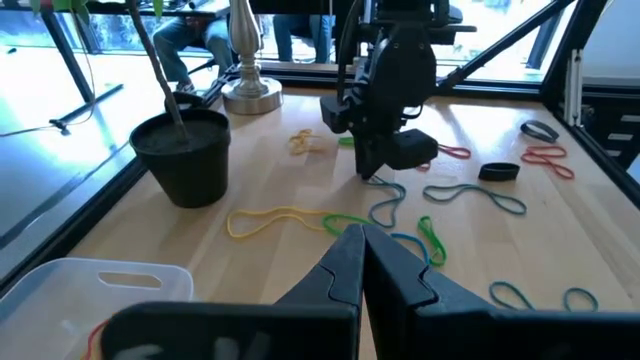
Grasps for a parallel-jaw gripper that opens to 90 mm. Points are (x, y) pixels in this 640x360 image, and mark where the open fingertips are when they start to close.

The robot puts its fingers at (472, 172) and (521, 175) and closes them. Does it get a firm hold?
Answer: Yes

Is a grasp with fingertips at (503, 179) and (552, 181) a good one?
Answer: No

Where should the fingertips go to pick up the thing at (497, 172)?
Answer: [[471, 176], [522, 172]]

